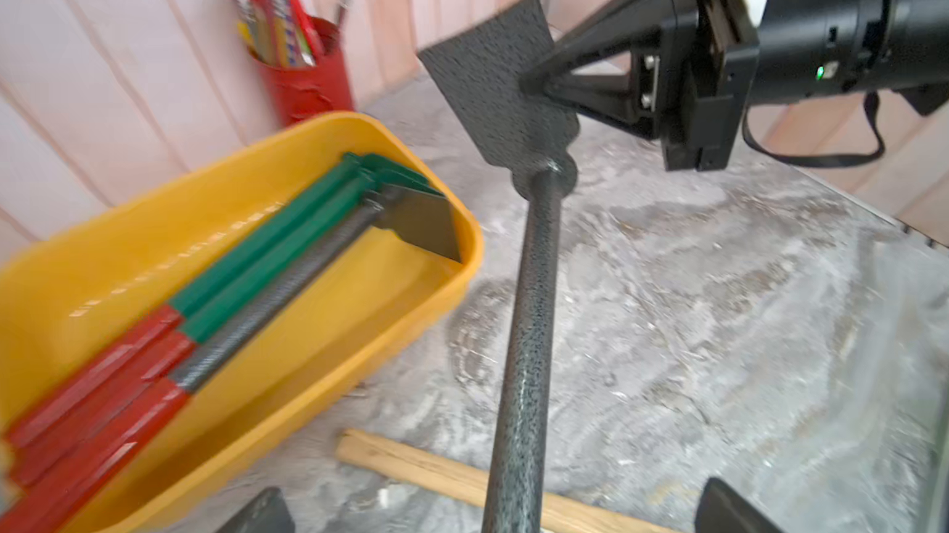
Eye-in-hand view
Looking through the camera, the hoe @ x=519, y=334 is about 173 mm away.
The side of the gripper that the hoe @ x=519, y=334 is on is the right.
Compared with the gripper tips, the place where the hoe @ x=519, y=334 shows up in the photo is higher.
